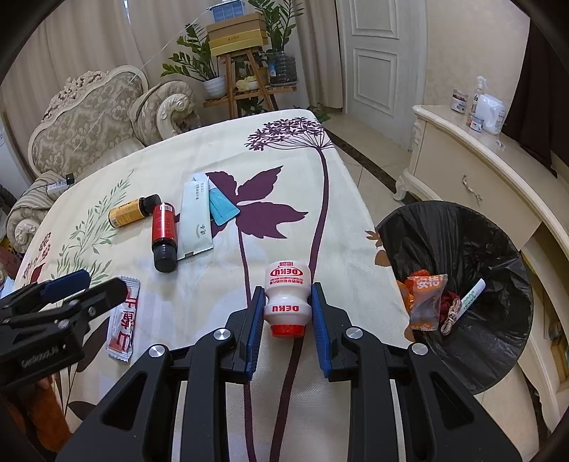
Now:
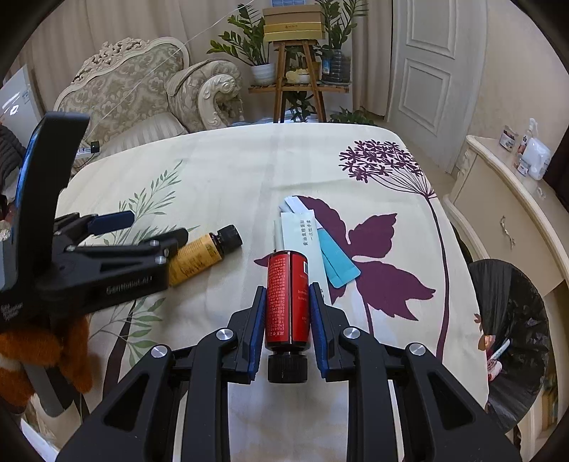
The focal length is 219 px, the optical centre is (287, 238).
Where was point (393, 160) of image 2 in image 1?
[295, 129]
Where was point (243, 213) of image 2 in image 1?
[168, 192]
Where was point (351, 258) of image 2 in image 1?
[236, 203]
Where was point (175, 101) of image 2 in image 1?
[137, 126]
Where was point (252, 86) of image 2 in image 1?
[206, 101]
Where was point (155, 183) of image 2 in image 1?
[114, 190]
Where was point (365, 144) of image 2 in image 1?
[272, 124]
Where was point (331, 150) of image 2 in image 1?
[241, 135]
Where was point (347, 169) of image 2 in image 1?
[250, 145]
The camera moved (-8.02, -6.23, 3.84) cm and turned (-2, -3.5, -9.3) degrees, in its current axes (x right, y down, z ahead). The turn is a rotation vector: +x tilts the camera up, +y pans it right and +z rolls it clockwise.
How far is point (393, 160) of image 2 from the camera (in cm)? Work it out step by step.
Same point in image 1: (295, 129)
Lens distortion: too large to triangulate
Depth ≈ 24.2 cm
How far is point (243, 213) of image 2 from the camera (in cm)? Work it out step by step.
Same point in image 1: (168, 192)
Lens distortion: too large to triangulate
Depth ≈ 20.5 cm
